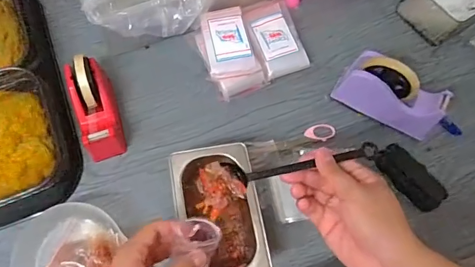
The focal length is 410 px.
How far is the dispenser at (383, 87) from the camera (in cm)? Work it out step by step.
Edges: (344, 72), (460, 131)
Real size ≈ 20.6 cm
Size in the image = √((460 − 344)² + (131 − 72)²) = 130 px
Depth = focal length × real size / size in the image = 410 × 20.6 / 130 = 65.0 cm
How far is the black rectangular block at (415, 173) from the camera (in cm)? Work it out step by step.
Edges: (382, 149), (439, 206)
Real size ≈ 12.8 cm
Size in the image = √((439 − 382)² + (206 − 149)²) = 81 px
Depth = focal length × real size / size in the image = 410 × 12.8 / 81 = 64.8 cm
